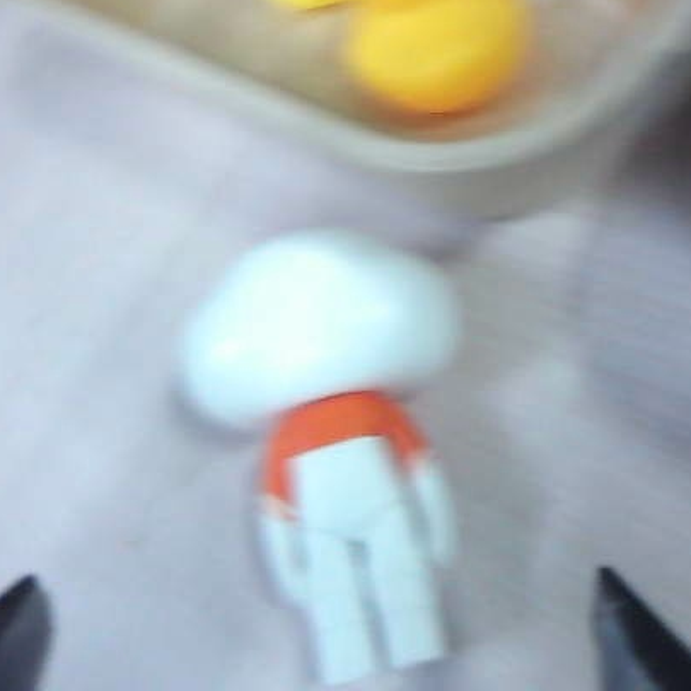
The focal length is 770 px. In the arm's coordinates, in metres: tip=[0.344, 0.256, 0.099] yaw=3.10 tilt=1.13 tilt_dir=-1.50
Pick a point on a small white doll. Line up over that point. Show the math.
Small white doll: pixel (330, 323)
Where the gripper would land: (429, 654)
Gap right in the picture: about -0.013 m
Gap up in the picture: about 0.053 m
Picture right, in the arm's axes = (cos(yaw), sin(yaw)) = (cos(3.10), sin(3.10)) = (-0.999, 0.042)
Picture up, in the arm's axes = (-sin(yaw), cos(yaw)) = (-0.042, -0.999)
Move = gap right * picture right + gap up * picture up = -0.013 * (-0.999, 0.042) + 0.053 * (-0.042, -0.999) = (0.011, -0.053) m
New position = tip + move = (0.344, 0.256) + (0.011, -0.053) = (0.355, 0.203) m
Length of the move = sqrt(0.011^2 + (-0.053)^2) = 0.054 m
Lined up before the move (within 0.02 m)? 0.054 >= 0.02, so no
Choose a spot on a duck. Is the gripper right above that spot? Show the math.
Duck: pixel (435, 41)
Where the gripper would land: (429, 654)
Gap right in the picture: about 0.008 m
Gap up in the picture: about 0.131 m
Picture right, in the arm's axes = (cos(yaw), sin(yaw)) = (cos(3.10), sin(3.10)) = (-0.999, 0.042)
Picture up, in the arm's axes = (-sin(yaw), cos(yaw)) = (-0.042, -0.999)
Move = gap right * picture right + gap up * picture up = 0.008 * (-0.999, 0.042) + 0.131 * (-0.042, -0.999) = (-0.013, -0.131) m
New position = tip + move = (0.344, 0.256) + (-0.013, -0.131) = (0.331, 0.125) m
Length of the move = sqrt((-0.013)^2 + (-0.131)^2) = 0.132 m
Lined up (within 0.02 m)? 0.132 >= 0.02, so no
